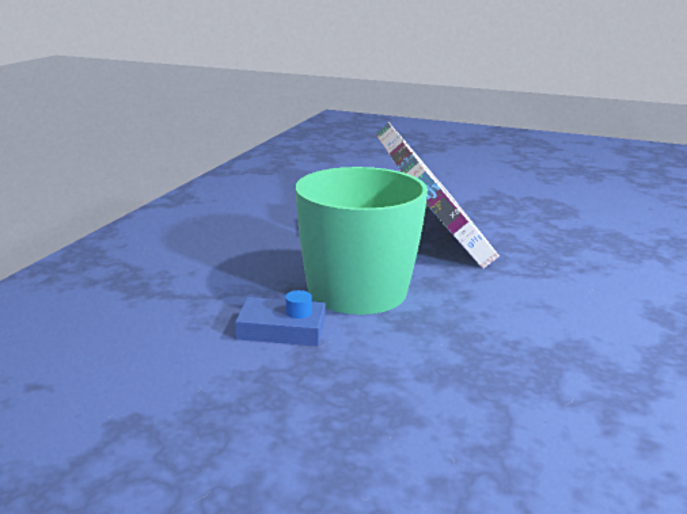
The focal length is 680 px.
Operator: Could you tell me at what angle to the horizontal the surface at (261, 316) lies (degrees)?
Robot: 1°
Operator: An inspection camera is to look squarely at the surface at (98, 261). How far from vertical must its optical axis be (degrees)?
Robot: 0°
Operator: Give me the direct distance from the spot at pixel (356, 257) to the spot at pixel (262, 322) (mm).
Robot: 86 millimeters
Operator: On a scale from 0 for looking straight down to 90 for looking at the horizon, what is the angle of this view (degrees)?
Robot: 65°
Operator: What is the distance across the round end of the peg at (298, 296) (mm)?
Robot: 20 millimeters
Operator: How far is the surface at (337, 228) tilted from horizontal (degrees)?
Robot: 86°
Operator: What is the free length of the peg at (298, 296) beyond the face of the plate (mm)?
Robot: 14 millimeters
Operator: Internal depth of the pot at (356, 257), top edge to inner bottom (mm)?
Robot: 85 millimeters
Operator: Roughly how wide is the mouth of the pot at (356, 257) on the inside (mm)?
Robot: 97 millimeters
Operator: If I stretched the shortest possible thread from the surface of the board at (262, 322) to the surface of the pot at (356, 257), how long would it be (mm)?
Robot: 14 millimeters
